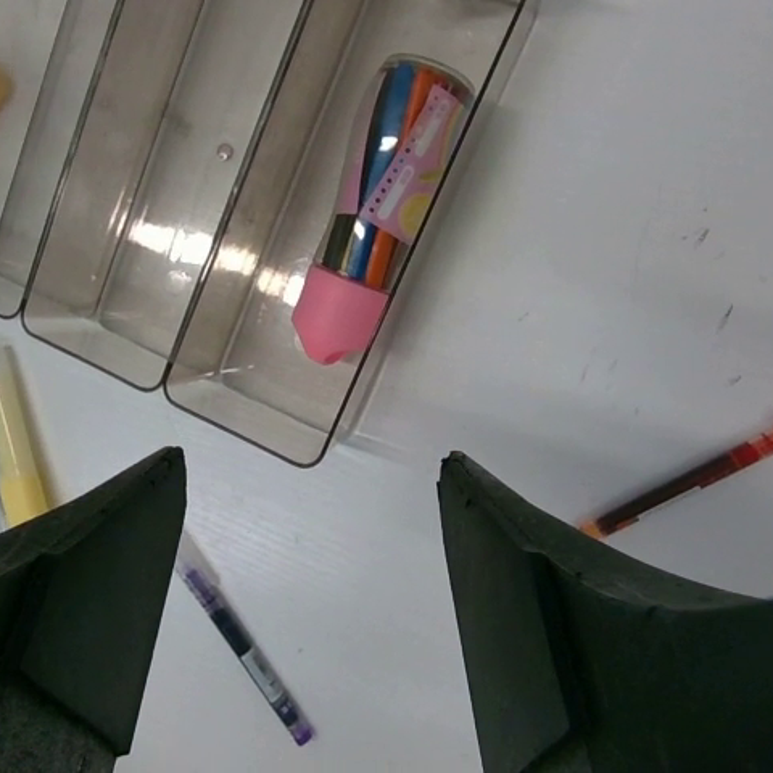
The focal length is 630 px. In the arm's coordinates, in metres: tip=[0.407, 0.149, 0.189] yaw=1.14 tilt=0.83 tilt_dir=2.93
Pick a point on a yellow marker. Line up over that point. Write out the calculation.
Yellow marker: at (21, 490)
Spot straight below the gripper: (406, 399)
Error right in the image ~ -0.213 m
Error up in the image ~ -0.055 m
Image right, in the arm's axes = (cos(yaw), sin(yaw)) = (cos(1.14), sin(1.14)) = (0.418, 0.909)
Image up, in the arm's axes = (-sin(yaw), cos(yaw)) = (-0.909, 0.418)
Move = error right * image right + error up * image up = -0.213 * (0.418, 0.909) + (-0.055) * (-0.909, 0.418) = (-0.039, -0.217) m
Goal = tip + move = (0.407, 0.149) + (-0.039, -0.217) = (0.368, -0.068) m
Distance to move = sqrt((-0.039)**2 + (-0.217)**2) = 0.220 m
Lined up to begin with (within 0.02 m)? 0.220 >= 0.02, so no
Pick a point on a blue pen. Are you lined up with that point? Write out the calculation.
Blue pen: at (401, 79)
Spot straight below the gripper: (406, 399)
Error right in the image ~ 0.004 m
Error up in the image ~ 0.136 m
Image right, in the arm's axes = (cos(yaw), sin(yaw)) = (cos(1.14), sin(1.14)) = (0.418, 0.909)
Image up, in the arm's axes = (-sin(yaw), cos(yaw)) = (-0.909, 0.418)
Move = error right * image right + error up * image up = 0.004 * (0.418, 0.909) + 0.136 * (-0.909, 0.418) = (-0.122, 0.060) m
Goal = tip + move = (0.407, 0.149) + (-0.122, 0.060) = (0.285, 0.209) m
Distance to move = sqrt((-0.122)**2 + 0.060**2) = 0.136 m
Lined up (within 0.02 m)? 0.136 >= 0.02, so no
